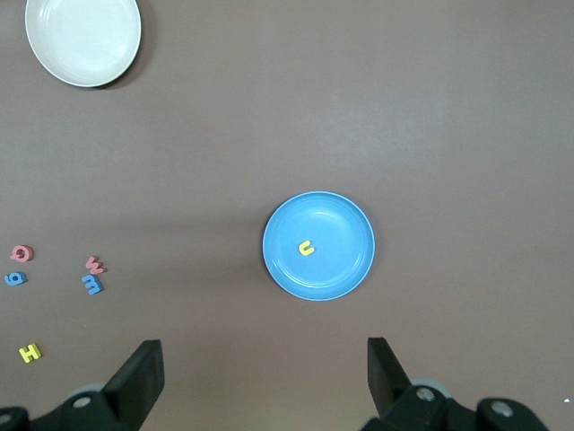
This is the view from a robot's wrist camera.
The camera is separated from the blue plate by 630 mm.
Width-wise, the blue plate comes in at 197 mm.
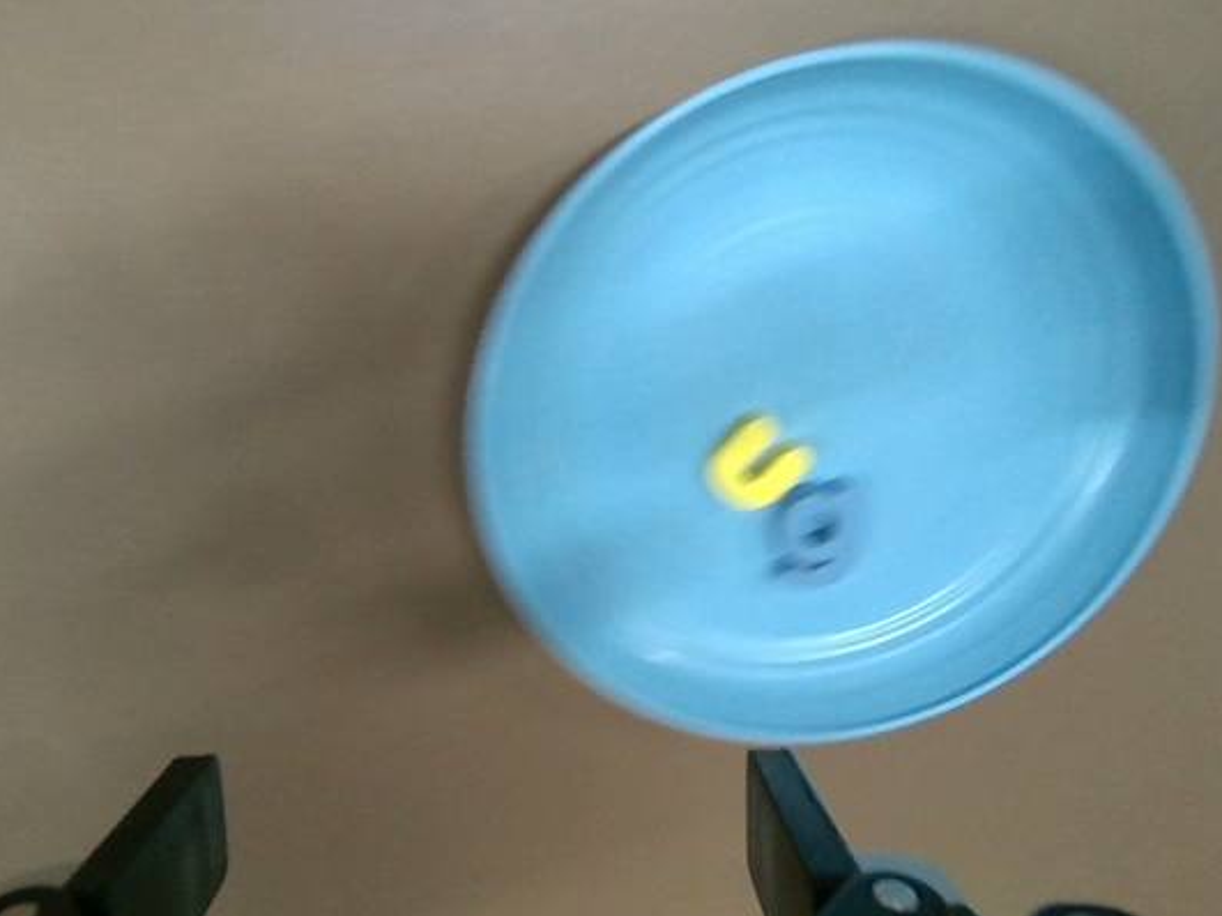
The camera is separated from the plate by 251 mm.
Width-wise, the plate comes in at 199 mm.
